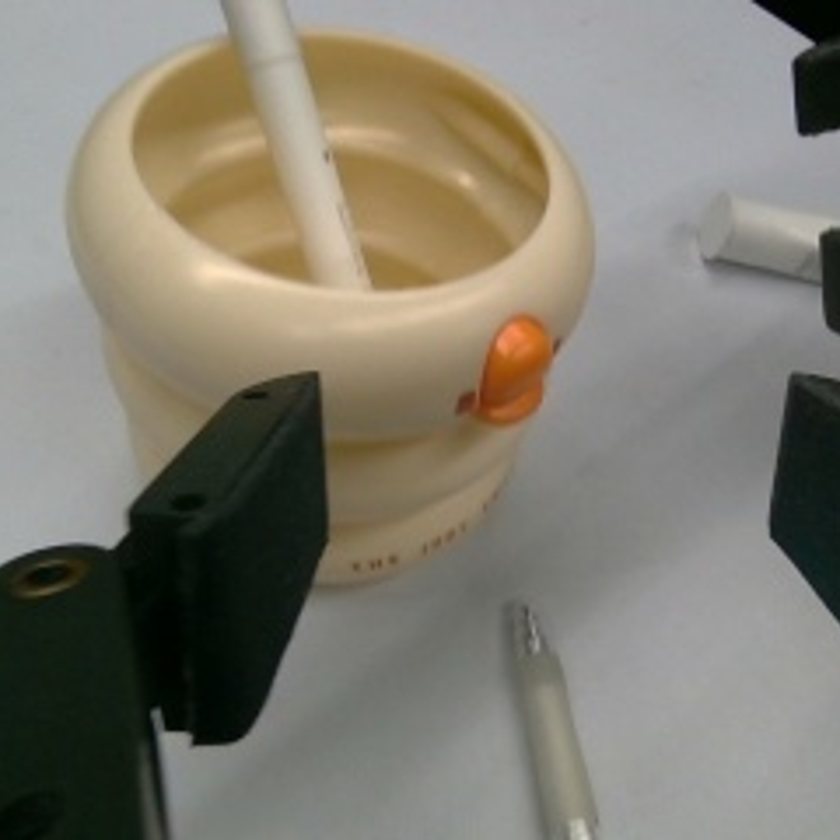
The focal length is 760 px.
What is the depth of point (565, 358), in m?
0.26
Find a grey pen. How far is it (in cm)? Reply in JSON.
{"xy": [547, 712], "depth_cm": 18.1}
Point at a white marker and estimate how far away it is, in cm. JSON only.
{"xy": [274, 103], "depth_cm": 14.9}
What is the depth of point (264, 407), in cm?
9.2
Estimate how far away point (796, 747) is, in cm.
19.5
